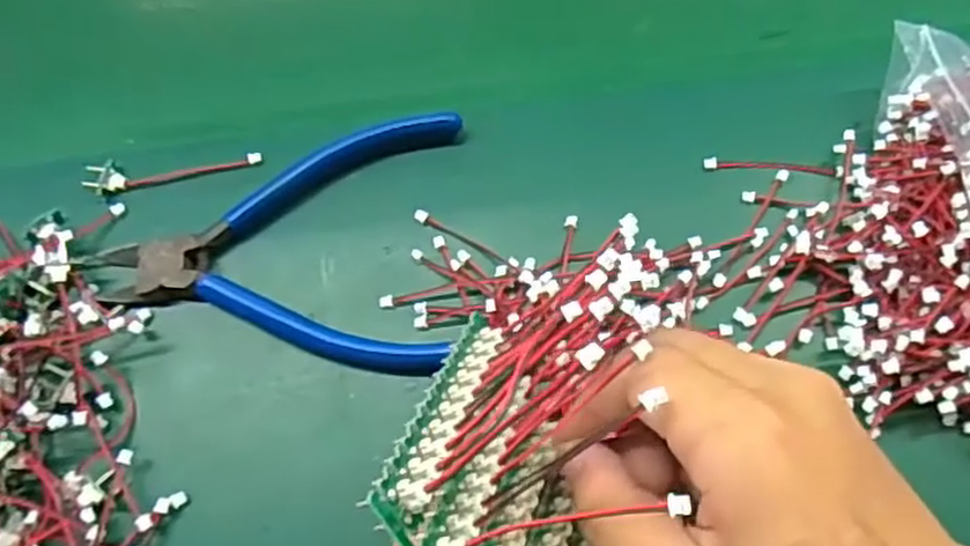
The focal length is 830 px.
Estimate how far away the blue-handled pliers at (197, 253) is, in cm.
31.7
